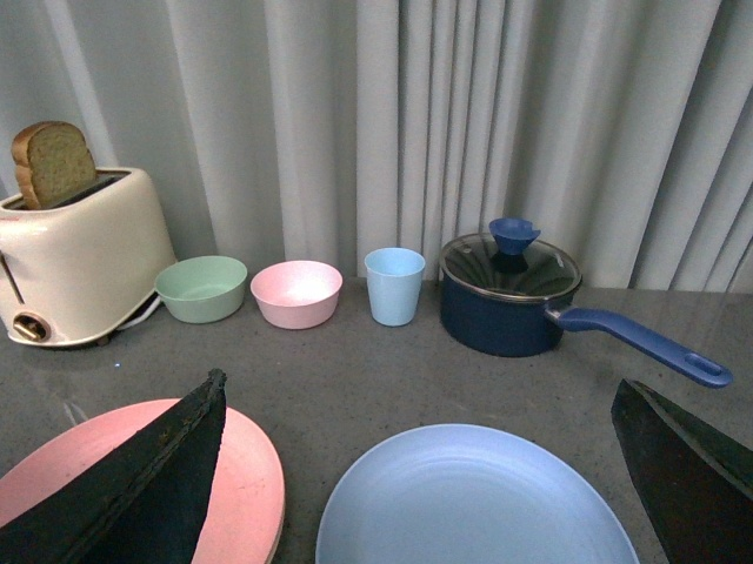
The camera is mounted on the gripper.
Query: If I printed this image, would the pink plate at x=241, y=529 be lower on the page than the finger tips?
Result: Yep.
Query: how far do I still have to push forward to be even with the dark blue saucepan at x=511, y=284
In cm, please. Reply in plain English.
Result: Counting only the direction the gripper points, the dark blue saucepan at x=511, y=284 is ahead of the jaw tips by 37.9 centimetres.
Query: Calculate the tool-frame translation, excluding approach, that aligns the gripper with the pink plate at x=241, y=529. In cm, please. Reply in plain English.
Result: The alignment correction needed for the pink plate at x=241, y=529 in the gripper's frame is 10.9 centimetres left and 25.9 centimetres down.
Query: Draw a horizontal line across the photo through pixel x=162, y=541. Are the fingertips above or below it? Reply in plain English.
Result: In the photo, the fingertips are above pixel x=162, y=541.
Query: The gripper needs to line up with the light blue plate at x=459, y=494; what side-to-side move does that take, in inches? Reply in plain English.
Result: Compared with the fingertips, the light blue plate at x=459, y=494 sits off to the side by 2.3 inches right.
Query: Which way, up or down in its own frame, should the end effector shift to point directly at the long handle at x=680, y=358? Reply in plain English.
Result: In the gripper frame, the vertical direction toward the long handle at x=680, y=358 is down.
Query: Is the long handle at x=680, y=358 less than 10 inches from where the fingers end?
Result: Nope
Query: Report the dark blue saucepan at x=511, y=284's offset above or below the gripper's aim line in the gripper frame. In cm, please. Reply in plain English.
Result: The up/down move of the end effector in its own frame that lines it up with the dark blue saucepan at x=511, y=284 is 19.0 centimetres down.
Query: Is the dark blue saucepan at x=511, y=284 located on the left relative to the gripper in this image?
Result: Nope
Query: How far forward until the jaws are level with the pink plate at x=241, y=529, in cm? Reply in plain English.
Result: The forward offset of the pink plate at x=241, y=529 from the gripper's fingertips along the gripper's axis is 13.3 centimetres.
